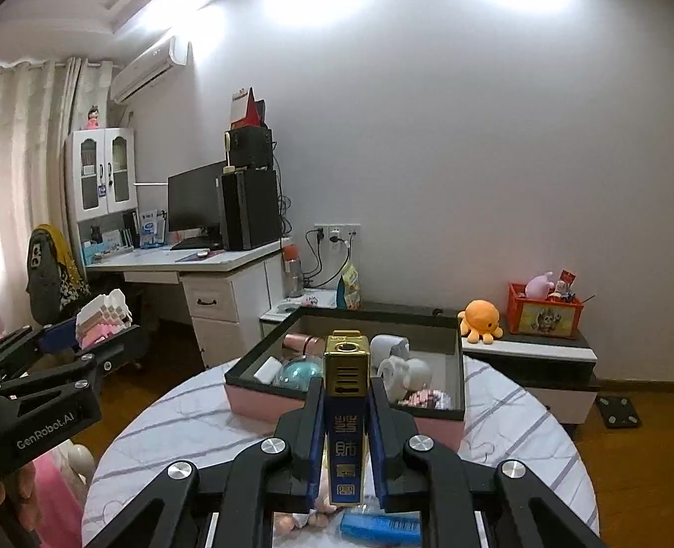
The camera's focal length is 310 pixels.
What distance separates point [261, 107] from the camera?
approximately 133.4 centimeters
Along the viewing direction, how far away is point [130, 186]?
approximately 198.7 centimeters
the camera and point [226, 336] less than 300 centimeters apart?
yes
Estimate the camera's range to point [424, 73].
approximately 116.5 centimeters
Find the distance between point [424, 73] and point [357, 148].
approximately 50.3 centimeters
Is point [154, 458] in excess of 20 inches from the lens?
no
